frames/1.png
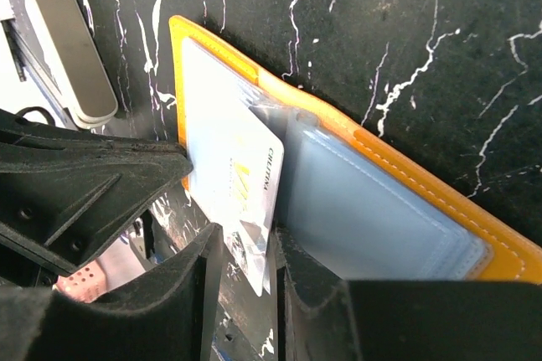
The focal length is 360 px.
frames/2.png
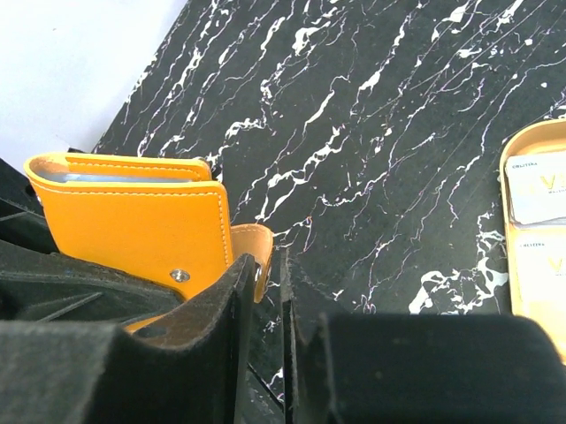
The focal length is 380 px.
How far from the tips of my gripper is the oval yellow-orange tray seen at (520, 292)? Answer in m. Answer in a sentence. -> Measured at the fingertips, my distance to the oval yellow-orange tray seen at (520, 292) is 0.272 m.
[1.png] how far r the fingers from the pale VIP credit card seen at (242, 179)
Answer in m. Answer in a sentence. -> The pale VIP credit card seen at (242, 179) is located 0.021 m from the end effector's fingertips.
